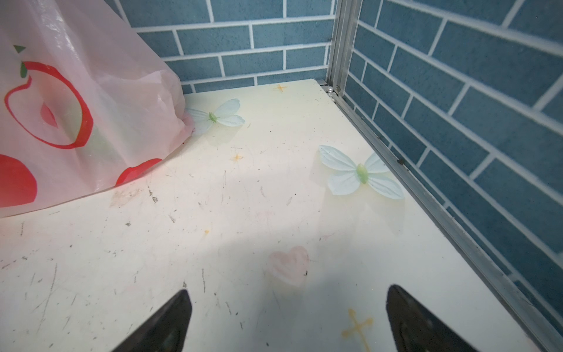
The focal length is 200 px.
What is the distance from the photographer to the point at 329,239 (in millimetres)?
195

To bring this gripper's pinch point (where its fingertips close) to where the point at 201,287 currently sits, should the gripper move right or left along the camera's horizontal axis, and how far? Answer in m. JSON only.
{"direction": "left", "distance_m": 0.069}

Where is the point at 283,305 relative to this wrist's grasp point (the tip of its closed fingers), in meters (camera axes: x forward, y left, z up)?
(0.063, 0.001, -0.040)

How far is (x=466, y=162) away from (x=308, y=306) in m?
0.241

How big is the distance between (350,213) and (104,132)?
0.262m

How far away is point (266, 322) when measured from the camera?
0.150 meters

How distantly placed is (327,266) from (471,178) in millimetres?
205

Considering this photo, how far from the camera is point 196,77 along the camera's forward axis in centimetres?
38.4

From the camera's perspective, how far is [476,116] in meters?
0.216

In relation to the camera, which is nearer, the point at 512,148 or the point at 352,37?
the point at 512,148

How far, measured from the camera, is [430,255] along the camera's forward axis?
18.6 centimetres

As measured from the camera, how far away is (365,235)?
0.198 m

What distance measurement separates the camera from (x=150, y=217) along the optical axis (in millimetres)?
207

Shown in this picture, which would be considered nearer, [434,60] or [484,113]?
[484,113]

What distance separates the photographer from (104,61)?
0.180 metres

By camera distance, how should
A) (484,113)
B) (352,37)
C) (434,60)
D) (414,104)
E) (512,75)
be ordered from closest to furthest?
(512,75) < (484,113) < (434,60) < (414,104) < (352,37)

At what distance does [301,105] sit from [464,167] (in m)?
0.247

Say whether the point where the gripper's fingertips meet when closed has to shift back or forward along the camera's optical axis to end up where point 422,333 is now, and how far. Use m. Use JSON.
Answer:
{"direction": "back", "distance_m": 0.024}

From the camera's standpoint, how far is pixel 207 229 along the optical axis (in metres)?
0.198

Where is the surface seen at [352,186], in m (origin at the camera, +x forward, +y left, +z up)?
(0.238, -0.079, -0.003)

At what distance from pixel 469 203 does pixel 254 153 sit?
0.275 m

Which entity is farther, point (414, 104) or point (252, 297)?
point (414, 104)

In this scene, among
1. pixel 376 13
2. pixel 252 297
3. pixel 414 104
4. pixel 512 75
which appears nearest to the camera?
pixel 252 297

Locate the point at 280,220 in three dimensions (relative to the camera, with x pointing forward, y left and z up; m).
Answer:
(0.206, 0.006, -0.036)

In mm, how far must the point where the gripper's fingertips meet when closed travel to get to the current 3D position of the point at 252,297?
79

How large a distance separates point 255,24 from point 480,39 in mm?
323

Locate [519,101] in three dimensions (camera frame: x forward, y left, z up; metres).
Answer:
(0.181, -0.213, 0.071)
